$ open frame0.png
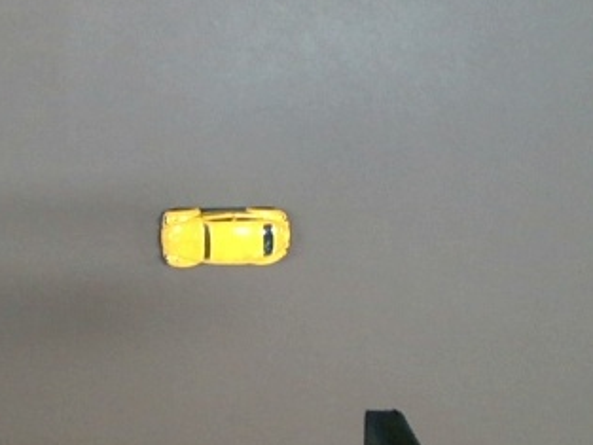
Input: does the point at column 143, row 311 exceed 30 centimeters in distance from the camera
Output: yep
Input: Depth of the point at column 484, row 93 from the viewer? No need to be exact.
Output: about 64 centimeters
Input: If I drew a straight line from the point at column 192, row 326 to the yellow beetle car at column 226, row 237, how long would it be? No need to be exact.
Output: about 9 centimeters
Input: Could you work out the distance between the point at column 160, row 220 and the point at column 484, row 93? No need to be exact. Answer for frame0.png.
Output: about 29 centimeters
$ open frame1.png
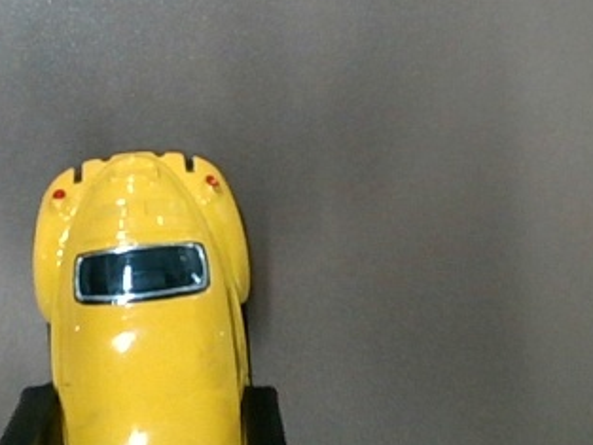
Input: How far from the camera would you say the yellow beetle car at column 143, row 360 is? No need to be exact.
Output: about 14 centimeters
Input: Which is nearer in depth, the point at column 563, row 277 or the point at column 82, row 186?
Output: the point at column 82, row 186
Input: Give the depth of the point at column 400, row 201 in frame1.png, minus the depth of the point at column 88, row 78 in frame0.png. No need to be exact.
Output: -41 centimeters
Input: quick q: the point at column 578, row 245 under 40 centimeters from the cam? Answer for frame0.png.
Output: nope
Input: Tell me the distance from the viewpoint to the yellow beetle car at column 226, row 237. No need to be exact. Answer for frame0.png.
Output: about 60 centimeters
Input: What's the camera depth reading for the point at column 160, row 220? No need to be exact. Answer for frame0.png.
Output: about 62 centimeters
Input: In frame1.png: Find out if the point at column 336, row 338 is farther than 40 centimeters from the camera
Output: nope
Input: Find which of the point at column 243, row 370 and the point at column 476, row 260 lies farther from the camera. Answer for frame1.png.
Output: the point at column 476, row 260
